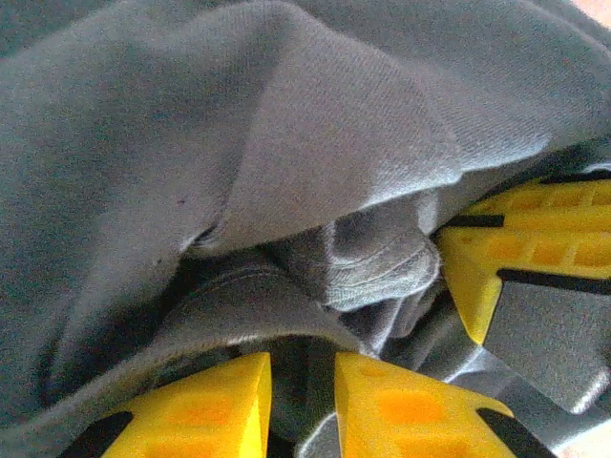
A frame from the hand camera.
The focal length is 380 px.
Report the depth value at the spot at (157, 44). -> Approximately 0.067 meters.
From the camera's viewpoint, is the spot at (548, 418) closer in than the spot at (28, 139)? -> No.
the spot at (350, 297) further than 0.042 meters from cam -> Yes.
